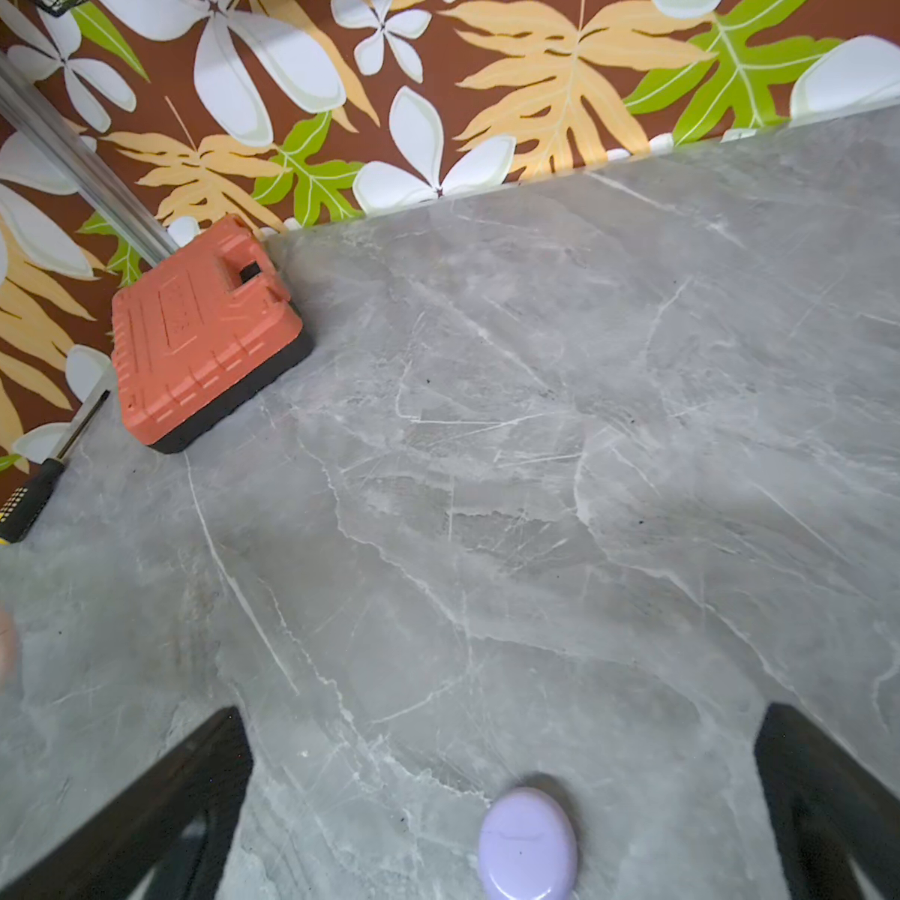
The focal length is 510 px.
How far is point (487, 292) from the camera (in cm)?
49.1
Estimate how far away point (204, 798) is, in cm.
8.1
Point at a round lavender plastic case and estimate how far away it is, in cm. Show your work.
Pixel: (524, 845)
Endpoints: (478, 843), (575, 843)
Span in the image = 575 − 478 = 97 px
True span ≈ 4.7 cm
Distance from the camera = focal length × true span / span in the image = 510 × 4.7 / 97 = 24.7 cm
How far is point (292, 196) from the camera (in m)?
0.69
